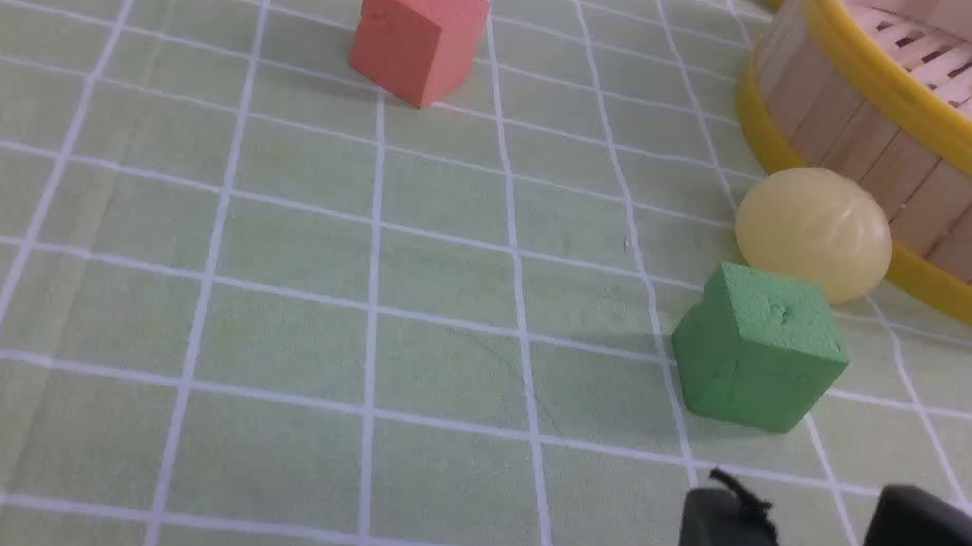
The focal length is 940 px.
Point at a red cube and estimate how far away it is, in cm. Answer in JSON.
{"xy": [419, 31], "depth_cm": 33.3}
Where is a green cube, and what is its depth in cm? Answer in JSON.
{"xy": [756, 358], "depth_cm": 26.7}
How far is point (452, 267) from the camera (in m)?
0.296
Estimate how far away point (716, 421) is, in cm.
28.4
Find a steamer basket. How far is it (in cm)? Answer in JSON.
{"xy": [919, 159], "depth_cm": 34.2}
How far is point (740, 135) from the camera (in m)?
0.408
